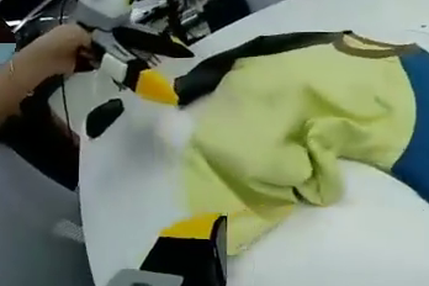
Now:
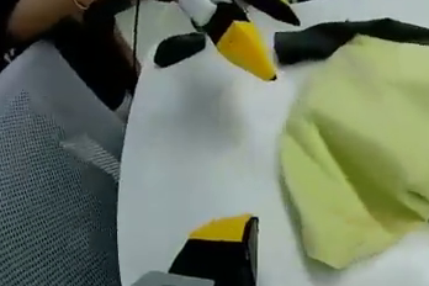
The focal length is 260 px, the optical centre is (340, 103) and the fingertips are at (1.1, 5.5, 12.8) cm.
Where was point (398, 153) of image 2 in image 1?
[261, 154]
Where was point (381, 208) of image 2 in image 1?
[256, 201]
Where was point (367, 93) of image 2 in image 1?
[243, 110]
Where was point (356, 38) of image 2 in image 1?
[237, 63]
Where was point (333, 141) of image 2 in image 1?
[211, 158]
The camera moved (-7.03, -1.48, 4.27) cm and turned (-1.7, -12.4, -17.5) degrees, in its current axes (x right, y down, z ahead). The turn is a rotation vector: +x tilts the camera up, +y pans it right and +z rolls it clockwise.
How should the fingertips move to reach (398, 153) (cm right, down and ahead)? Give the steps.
Same point in image 1: (261, 154)
Lens distortion: too large to triangulate
Depth ≈ 14.4 cm
Right of the camera ≈ 3.3 cm
Down from the camera ≈ 2.9 cm
From the fingertips = (right, down, depth) - fingertips = (3.3, 2.9, 14.4) - (1.1, 5.5, 12.8) = (2.2, -2.6, 1.6) cm
Between the fingers? no
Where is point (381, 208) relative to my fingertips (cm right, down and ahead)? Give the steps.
Same point in image 1: (256, 201)
Lens distortion: too large to triangulate
Depth ≈ 15.6 cm
Right of the camera ≈ 2.7 cm
Down from the camera ≈ 6.8 cm
From the fingertips = (right, down, depth) - fingertips = (2.7, 6.8, 15.6) - (1.1, 5.5, 12.8) = (1.6, 1.3, 2.8) cm
Between the fingers? no
